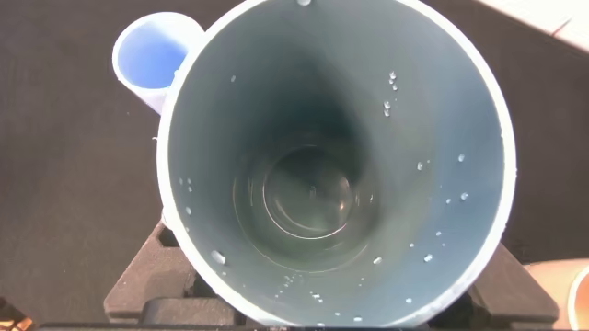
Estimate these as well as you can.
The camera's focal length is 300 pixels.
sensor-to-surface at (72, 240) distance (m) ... 0.295
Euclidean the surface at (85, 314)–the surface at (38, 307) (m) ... 0.046
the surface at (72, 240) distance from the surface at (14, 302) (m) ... 0.070
